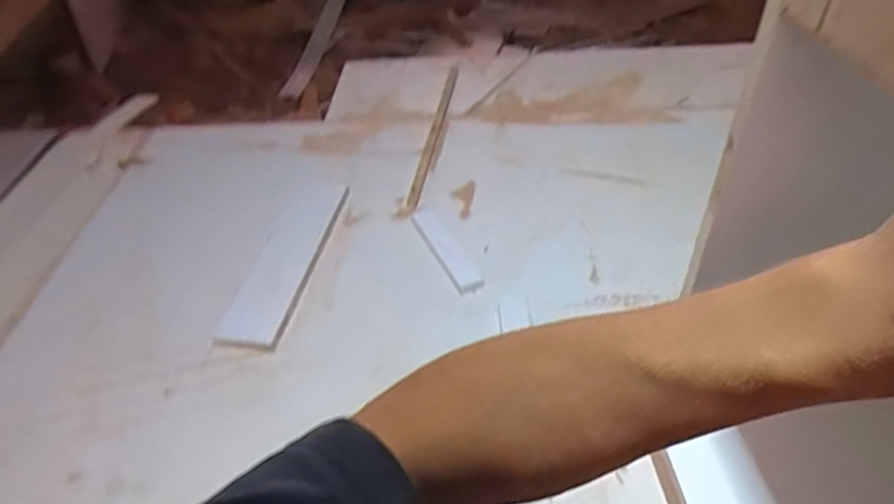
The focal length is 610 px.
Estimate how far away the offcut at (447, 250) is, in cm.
100.2
